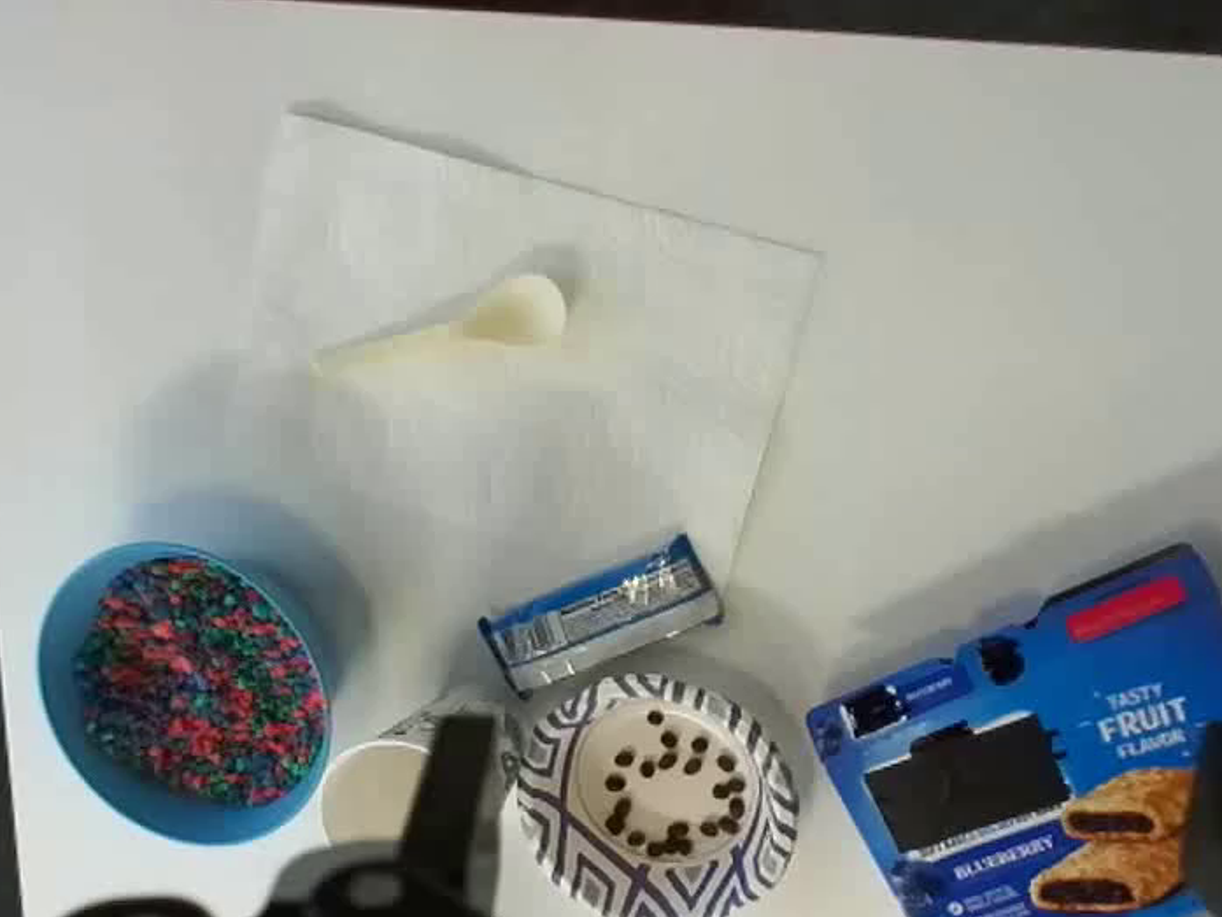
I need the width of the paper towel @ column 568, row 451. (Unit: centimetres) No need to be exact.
28

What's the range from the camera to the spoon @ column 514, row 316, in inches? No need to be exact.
25

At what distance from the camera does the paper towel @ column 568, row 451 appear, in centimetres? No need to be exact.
66

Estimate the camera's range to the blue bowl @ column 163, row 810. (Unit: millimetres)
754

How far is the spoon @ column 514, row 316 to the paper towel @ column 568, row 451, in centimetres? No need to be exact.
7

